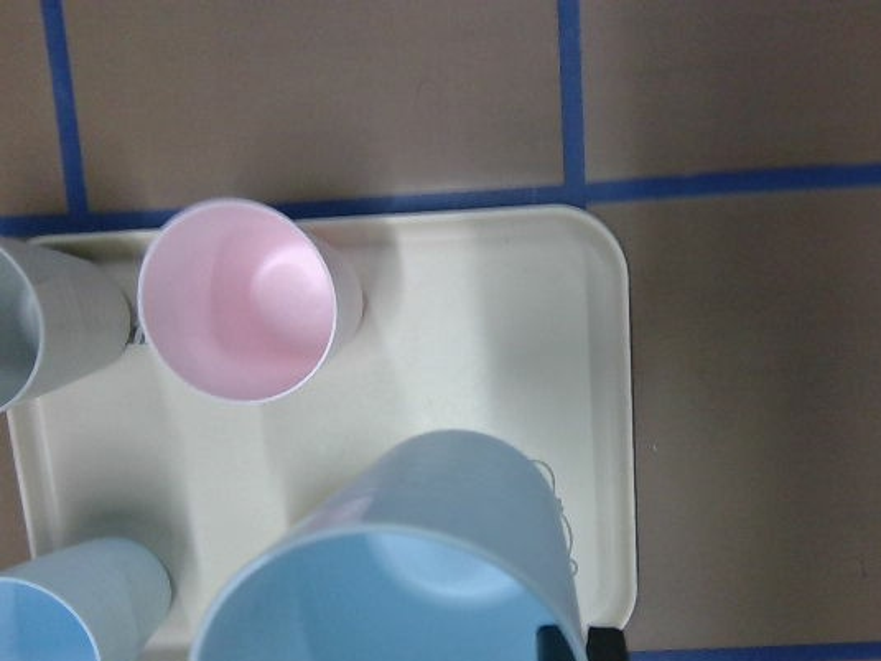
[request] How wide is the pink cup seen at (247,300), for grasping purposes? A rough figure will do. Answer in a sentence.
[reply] A grasp on the pink cup seen at (247,300) requires a jaw opening of about 98 millimetres.
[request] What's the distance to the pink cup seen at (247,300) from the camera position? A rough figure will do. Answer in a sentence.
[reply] The pink cup seen at (247,300) is at a depth of 366 millimetres.
